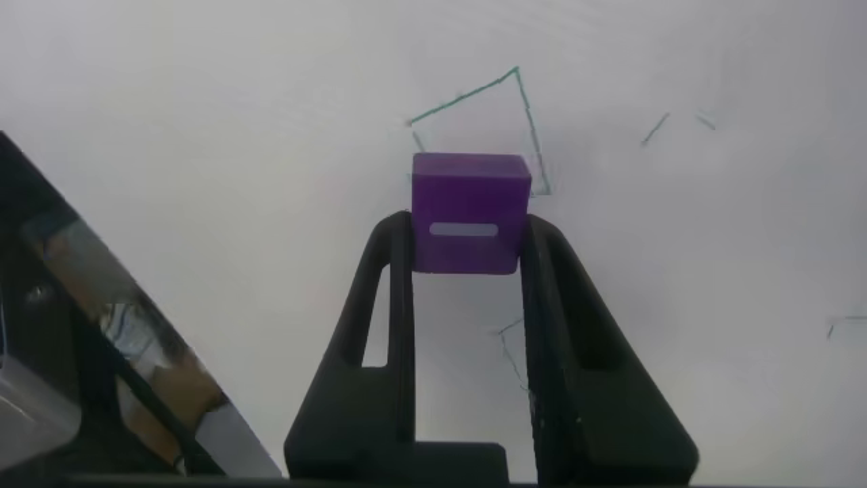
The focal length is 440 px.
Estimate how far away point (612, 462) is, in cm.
6.3
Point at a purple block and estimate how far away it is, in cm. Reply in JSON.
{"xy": [470, 187], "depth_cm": 11.0}
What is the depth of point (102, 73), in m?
0.166
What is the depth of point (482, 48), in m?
0.157
